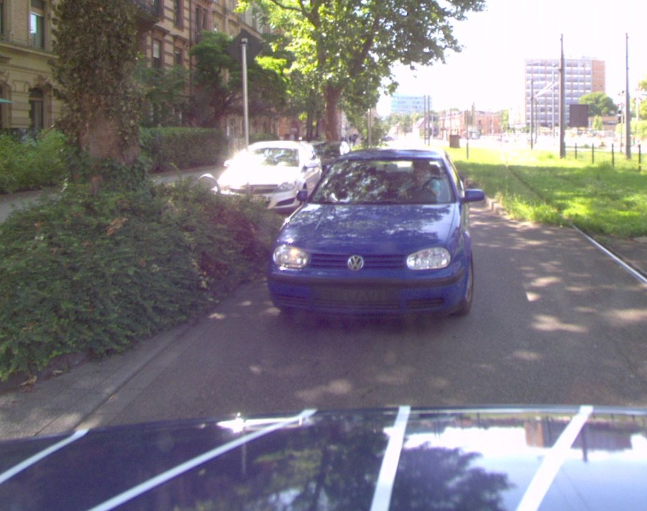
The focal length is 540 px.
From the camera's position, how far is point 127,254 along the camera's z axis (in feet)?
17.5

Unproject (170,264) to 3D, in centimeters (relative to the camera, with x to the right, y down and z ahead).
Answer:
(-139, 4, 553)

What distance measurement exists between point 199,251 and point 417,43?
60.7ft

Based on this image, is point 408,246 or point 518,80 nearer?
point 408,246

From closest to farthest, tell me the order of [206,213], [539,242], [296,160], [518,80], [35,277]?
[35,277]
[206,213]
[539,242]
[296,160]
[518,80]

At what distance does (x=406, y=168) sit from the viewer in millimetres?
5677

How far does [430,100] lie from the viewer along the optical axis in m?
67.0

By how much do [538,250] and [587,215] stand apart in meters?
2.93

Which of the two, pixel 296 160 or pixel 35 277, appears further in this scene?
pixel 296 160

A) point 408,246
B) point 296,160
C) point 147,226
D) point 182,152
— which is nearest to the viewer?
point 408,246

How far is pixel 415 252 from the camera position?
14.2 feet

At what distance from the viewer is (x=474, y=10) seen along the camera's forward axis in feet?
68.3

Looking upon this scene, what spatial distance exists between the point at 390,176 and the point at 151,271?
2.42m

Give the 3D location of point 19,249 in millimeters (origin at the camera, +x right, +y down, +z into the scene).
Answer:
(-2675, -120, 5453)

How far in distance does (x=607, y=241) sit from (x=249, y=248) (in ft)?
16.8

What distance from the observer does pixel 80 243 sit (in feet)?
17.4

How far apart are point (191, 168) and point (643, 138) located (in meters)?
52.5

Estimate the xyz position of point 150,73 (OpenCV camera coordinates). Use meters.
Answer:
(-8.17, -8.85, 26.34)

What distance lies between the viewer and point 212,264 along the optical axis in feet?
19.0

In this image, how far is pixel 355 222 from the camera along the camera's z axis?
16.5 ft

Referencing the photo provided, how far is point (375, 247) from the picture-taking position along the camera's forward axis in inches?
173

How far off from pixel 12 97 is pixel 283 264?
22148 millimetres

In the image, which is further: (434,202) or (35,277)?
(434,202)
